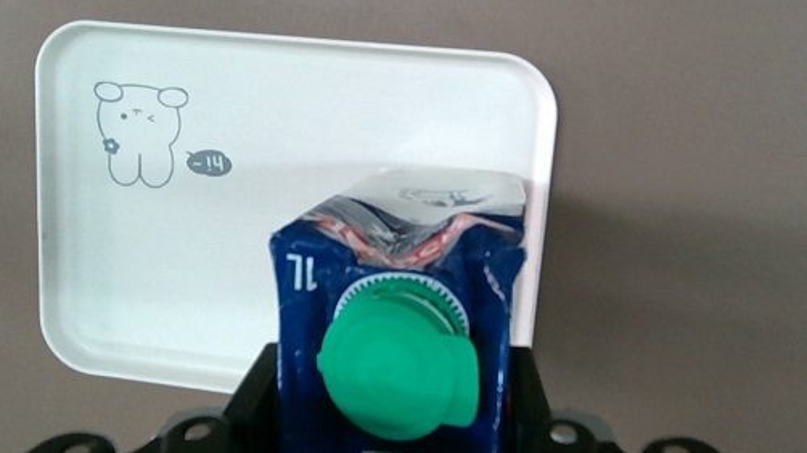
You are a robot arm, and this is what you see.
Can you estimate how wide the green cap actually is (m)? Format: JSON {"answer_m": 0.030}
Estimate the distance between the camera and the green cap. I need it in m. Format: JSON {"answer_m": 0.122}
